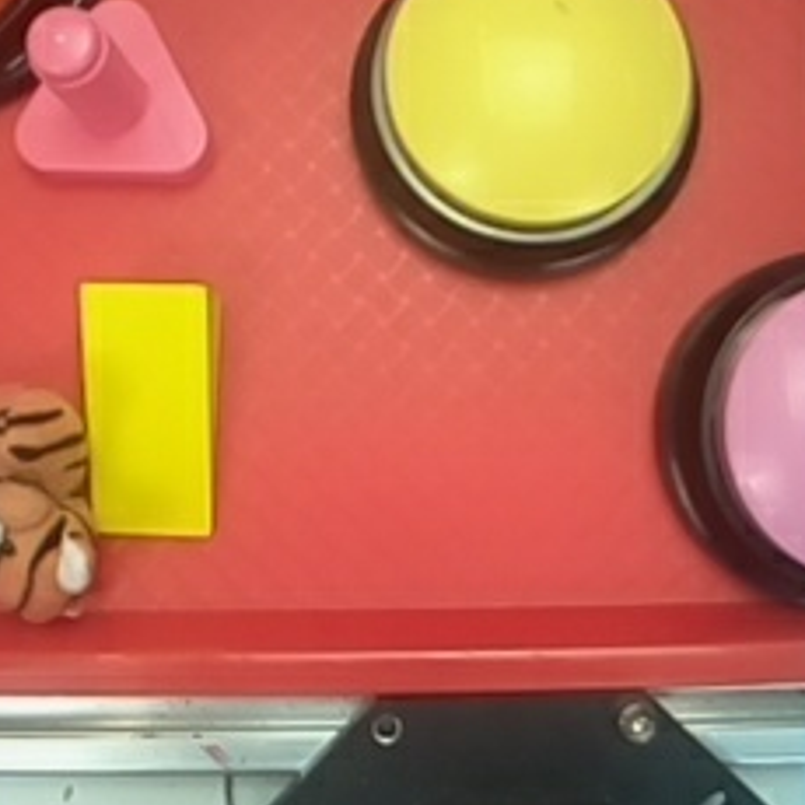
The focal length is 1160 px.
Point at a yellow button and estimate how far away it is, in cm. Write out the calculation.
Pixel: (533, 82)
Edge pixels: (376, 82), (694, 82)
Span in pixels = 694 - 376 = 318 px
Real span ~ 7.4 cm
Depth = focal length * real span / span in pixels = 1160 * 7.4 / 318 = 27.0 cm
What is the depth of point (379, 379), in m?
0.298
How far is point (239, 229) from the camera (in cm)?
30.0
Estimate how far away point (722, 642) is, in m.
0.280
